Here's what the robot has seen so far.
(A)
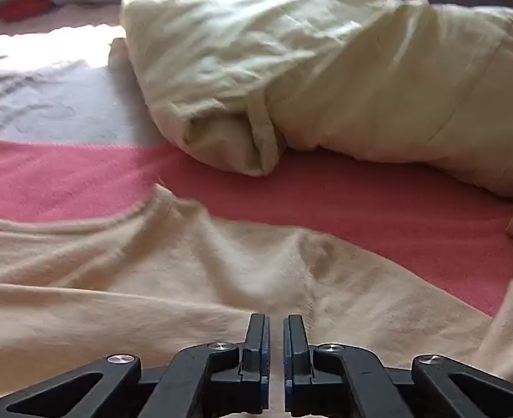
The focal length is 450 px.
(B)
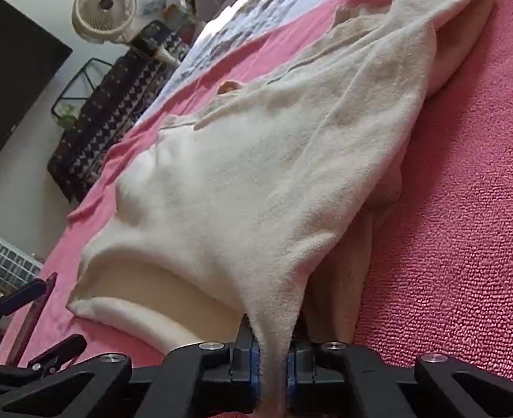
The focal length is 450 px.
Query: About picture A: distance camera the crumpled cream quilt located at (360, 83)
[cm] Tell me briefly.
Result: The depth is 28.7 centimetres.
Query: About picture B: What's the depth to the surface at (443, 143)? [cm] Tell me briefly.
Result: I'd estimate 15.8 centimetres.
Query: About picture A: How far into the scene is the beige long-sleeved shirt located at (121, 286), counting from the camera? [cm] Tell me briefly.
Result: About 20.6 centimetres from the camera.
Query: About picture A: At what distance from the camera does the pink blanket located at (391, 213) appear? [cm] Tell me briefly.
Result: Somewhere near 27.3 centimetres.
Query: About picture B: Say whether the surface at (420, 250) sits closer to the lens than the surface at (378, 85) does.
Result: Yep.
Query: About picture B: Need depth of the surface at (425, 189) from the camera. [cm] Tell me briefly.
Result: 15.0 centimetres from the camera.
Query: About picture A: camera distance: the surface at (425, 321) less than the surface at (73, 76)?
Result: Yep.
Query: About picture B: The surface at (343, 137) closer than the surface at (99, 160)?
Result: Yep.
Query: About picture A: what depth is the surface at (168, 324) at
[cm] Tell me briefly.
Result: I'd estimate 18.4 centimetres.
